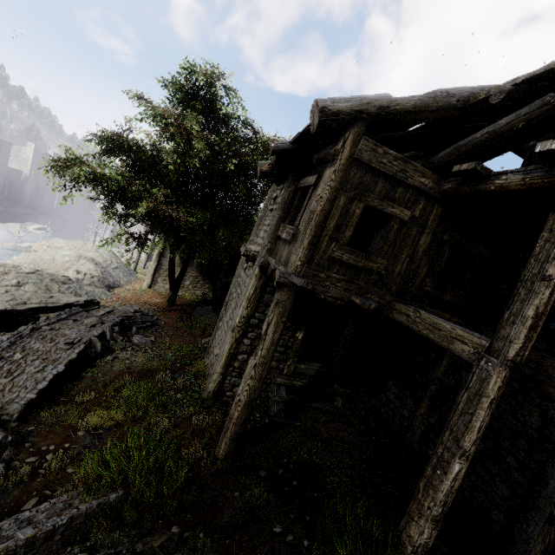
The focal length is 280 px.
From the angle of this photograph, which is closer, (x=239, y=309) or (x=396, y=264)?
(x=396, y=264)

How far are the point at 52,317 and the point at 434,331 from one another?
12.5 m

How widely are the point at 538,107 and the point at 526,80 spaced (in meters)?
0.60

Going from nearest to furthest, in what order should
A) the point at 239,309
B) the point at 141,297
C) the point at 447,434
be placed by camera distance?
the point at 447,434, the point at 239,309, the point at 141,297

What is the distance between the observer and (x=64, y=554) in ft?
12.6

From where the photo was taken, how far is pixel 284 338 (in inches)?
324

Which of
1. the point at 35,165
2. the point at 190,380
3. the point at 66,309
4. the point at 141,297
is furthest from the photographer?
the point at 35,165

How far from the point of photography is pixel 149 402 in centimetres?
739

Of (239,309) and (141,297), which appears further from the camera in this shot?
(141,297)

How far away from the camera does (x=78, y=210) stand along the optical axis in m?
74.8

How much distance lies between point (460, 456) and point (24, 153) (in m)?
79.4

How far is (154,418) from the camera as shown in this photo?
6648mm

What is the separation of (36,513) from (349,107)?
837cm

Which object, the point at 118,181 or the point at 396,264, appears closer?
the point at 396,264

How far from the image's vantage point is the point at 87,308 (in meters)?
13.7

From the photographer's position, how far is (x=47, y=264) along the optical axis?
704 inches

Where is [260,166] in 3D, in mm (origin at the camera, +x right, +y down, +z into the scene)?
(-573, -3777, 9406)

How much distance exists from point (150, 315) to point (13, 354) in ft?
23.0

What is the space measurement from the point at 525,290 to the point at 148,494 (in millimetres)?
6484

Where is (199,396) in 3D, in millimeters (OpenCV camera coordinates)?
(-2250, 3419, 7957)

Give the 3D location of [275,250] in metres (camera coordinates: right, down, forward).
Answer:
(-0.06, -0.73, 7.37)

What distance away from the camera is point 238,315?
775cm

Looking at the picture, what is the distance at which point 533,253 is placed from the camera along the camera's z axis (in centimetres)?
390
